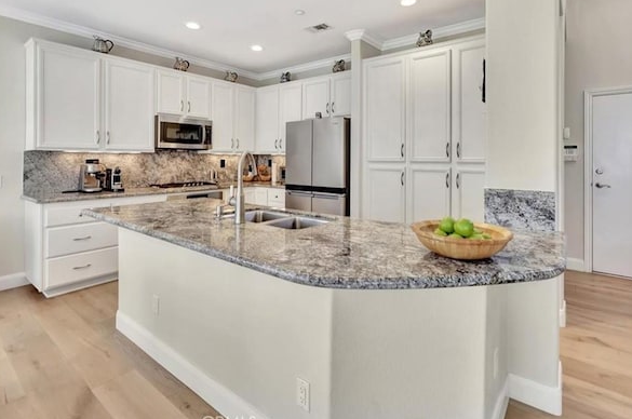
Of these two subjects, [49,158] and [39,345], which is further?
[49,158]

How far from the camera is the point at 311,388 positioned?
4.61 feet

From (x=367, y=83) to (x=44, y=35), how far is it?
10.9 ft

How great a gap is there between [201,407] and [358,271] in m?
1.27

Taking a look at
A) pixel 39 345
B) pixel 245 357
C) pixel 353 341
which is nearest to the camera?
pixel 353 341

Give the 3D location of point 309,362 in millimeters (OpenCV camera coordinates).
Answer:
(-25, 580, 1404)

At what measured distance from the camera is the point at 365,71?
4.02m

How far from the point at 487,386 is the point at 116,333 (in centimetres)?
242

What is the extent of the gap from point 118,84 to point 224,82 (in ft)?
4.66

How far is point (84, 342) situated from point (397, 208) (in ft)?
9.69

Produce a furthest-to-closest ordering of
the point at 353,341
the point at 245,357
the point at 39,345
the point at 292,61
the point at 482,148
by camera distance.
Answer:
1. the point at 292,61
2. the point at 482,148
3. the point at 39,345
4. the point at 245,357
5. the point at 353,341

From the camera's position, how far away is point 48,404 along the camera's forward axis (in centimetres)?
189

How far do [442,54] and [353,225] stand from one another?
7.86ft

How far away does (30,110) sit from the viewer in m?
3.43

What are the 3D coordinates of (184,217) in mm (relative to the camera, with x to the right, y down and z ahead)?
(-785, 48, 2190)

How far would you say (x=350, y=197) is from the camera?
13.8ft

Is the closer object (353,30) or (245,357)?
(245,357)

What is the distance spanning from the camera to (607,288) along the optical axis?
3.56 metres

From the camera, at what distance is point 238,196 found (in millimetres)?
2061

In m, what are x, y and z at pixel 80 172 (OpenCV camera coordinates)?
(-2.52, -0.40, 3.93)

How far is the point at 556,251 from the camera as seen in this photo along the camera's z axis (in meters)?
1.40

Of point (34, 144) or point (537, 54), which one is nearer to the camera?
point (537, 54)

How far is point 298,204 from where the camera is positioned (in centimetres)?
458
